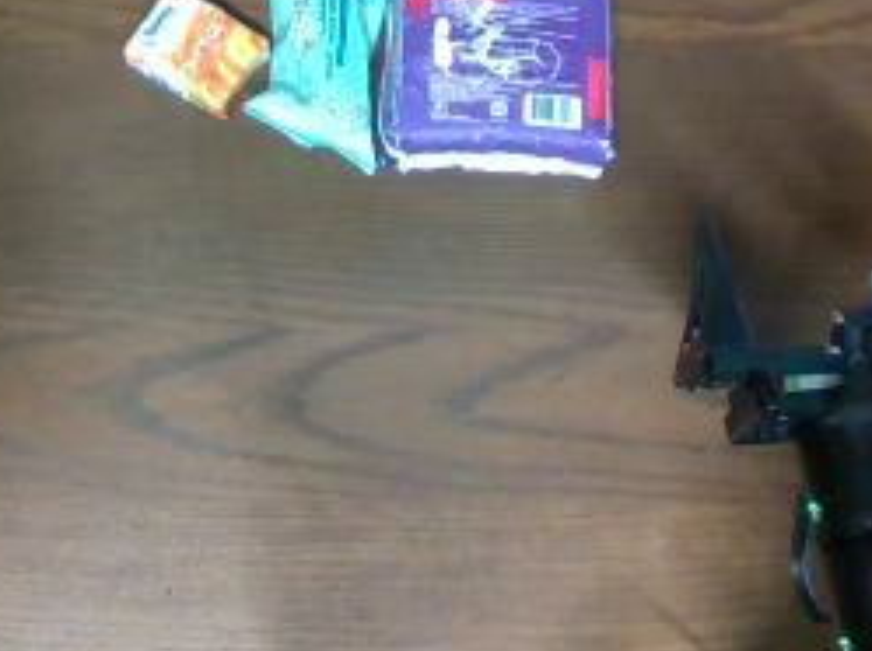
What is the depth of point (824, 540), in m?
0.69
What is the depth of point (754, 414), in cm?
70.4
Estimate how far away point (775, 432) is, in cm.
73.2
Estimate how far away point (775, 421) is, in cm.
71.5
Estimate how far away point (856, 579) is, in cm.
67.3
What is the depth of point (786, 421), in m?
0.72
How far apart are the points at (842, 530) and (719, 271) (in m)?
0.12
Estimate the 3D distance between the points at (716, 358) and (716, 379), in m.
0.03
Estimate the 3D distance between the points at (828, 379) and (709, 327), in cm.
5.4
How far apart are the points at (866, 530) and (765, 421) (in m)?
0.06
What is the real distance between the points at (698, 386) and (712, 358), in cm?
3.3
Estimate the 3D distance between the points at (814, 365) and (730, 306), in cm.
4.4
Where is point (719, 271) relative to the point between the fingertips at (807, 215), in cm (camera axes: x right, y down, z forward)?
-5.1, 2.4, -3.0
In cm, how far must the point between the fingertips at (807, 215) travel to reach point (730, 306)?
7.8
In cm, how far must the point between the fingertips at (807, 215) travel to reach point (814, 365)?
9.3
